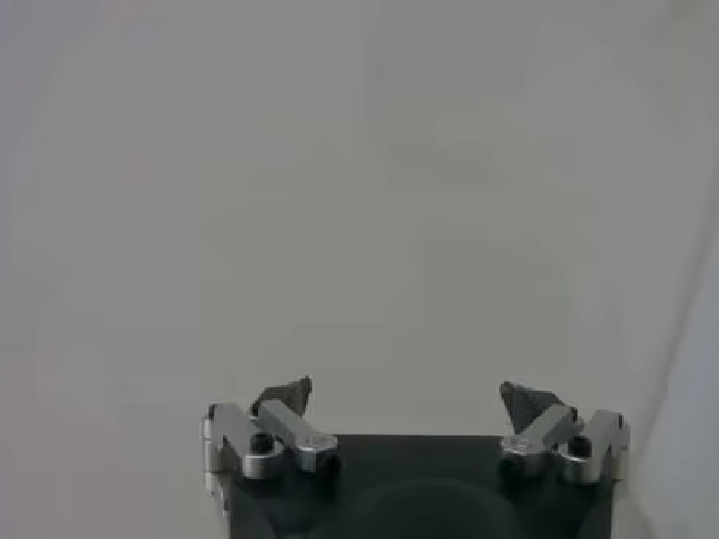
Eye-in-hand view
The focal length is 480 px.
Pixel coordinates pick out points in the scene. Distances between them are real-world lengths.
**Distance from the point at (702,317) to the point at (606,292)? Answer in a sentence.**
The point at (702,317) lies at a distance from the point at (606,292) of about 9.7 cm.

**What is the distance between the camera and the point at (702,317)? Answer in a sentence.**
Looking through the camera, the point at (702,317) is about 47.6 cm away.

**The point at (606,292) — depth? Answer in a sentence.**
The depth at the point at (606,292) is 53.9 cm.

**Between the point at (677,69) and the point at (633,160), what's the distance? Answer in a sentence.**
Measured in 3D, the distance from the point at (677,69) to the point at (633,160) is 10.3 cm.

